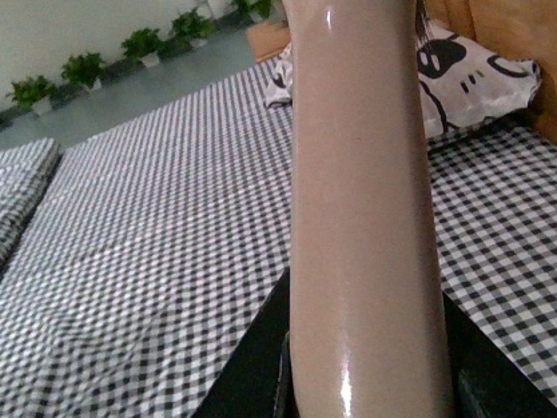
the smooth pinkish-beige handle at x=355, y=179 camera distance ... 3.3 in
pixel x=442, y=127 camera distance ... 30.5 in
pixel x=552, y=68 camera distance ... 26.4 in
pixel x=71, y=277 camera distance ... 38.5 in
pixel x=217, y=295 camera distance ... 30.3 in
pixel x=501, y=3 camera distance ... 28.7 in
